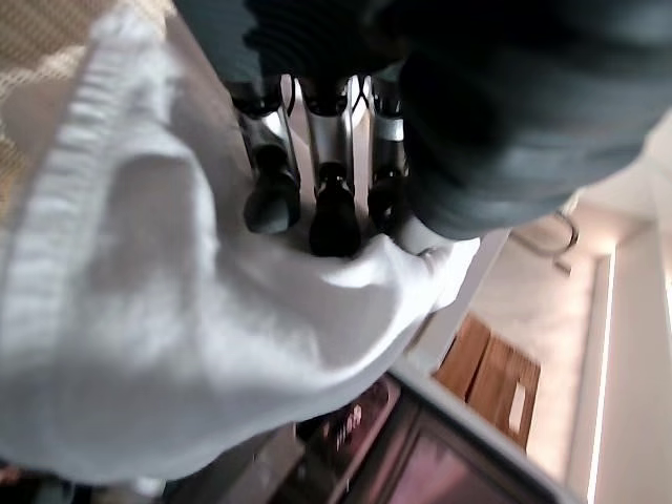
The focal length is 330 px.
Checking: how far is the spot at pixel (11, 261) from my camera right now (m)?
Approx. 0.101 m
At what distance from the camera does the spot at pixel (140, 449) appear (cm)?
Approx. 10.3 cm
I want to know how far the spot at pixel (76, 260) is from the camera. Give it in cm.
Approx. 11.2 cm
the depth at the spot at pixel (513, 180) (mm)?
Approx. 64 mm
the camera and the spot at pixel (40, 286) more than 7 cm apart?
Yes
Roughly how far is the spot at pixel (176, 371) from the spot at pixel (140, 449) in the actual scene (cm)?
Approx. 2.6 cm
